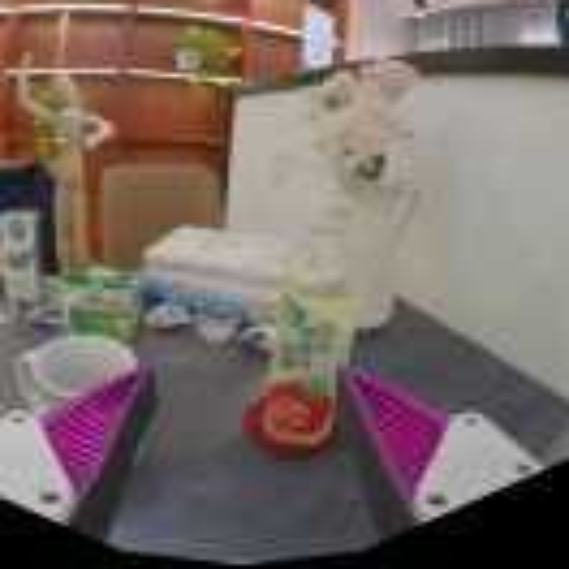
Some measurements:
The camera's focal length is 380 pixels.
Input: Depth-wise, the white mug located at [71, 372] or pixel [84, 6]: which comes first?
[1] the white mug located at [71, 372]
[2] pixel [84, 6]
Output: [1] the white mug located at [71, 372]
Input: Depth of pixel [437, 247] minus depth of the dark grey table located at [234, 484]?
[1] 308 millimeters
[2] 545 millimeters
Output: [1] 308 millimeters
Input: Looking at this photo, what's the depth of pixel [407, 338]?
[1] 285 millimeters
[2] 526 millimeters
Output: [2] 526 millimeters
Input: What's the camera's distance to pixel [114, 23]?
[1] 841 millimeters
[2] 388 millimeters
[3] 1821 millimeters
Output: [3] 1821 millimeters
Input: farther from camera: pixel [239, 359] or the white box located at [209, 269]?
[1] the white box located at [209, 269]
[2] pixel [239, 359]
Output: [1] the white box located at [209, 269]
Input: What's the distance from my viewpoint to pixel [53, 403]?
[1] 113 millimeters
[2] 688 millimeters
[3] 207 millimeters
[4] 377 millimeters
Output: [3] 207 millimeters
